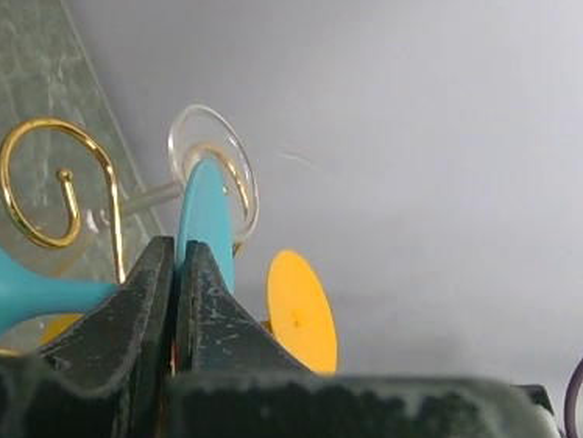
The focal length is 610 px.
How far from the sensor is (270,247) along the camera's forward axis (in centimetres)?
86.0

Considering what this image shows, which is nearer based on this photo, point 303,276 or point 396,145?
point 303,276

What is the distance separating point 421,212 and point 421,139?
94mm

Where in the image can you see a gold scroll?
(47, 189)

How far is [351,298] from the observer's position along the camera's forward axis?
85.7cm

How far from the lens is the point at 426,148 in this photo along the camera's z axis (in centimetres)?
76.7

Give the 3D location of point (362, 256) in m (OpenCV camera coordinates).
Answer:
(0.091, 0.048, 0.832)

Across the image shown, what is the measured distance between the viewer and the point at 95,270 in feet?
2.274

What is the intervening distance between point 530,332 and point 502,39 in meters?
0.366

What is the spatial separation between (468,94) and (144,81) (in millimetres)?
423

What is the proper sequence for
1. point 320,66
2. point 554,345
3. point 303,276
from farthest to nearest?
point 554,345, point 320,66, point 303,276

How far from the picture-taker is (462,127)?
749mm

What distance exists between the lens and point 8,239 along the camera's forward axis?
58.9 cm

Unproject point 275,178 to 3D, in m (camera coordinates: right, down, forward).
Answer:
(-0.023, -0.055, 0.825)

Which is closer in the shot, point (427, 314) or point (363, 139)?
point (363, 139)

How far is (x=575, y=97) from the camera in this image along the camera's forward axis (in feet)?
2.336

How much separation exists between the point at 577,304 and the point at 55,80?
695mm

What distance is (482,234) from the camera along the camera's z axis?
0.788 metres
